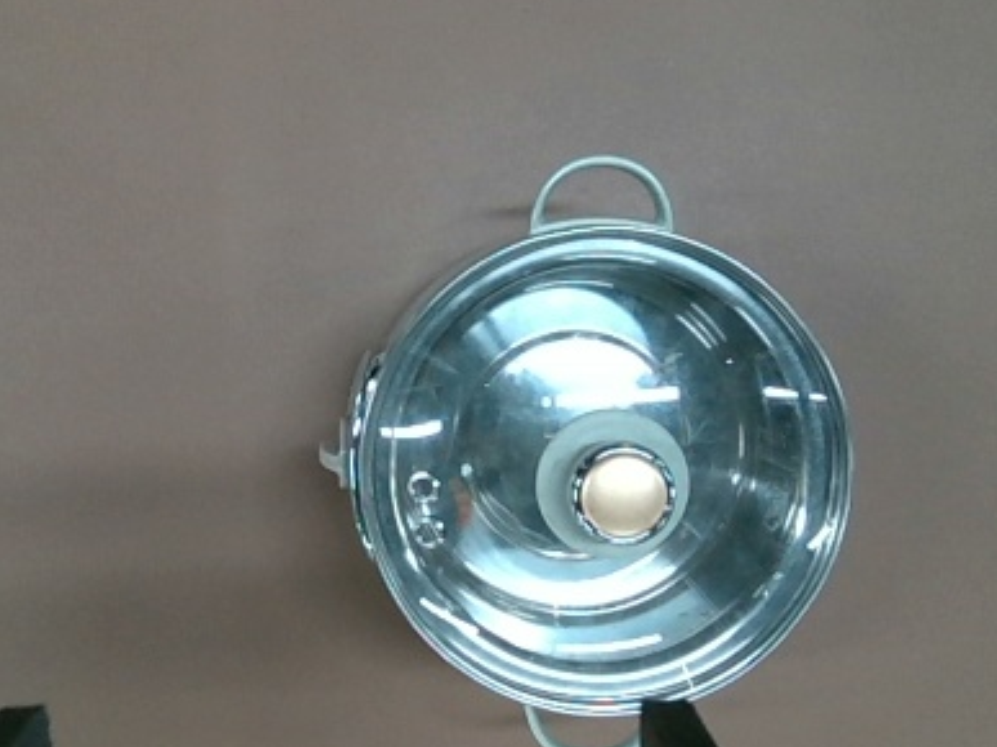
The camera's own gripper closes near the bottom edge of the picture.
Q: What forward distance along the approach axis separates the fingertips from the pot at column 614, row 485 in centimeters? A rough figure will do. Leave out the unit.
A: 27
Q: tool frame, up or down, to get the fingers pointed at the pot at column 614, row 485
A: down
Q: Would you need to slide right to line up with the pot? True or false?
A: true
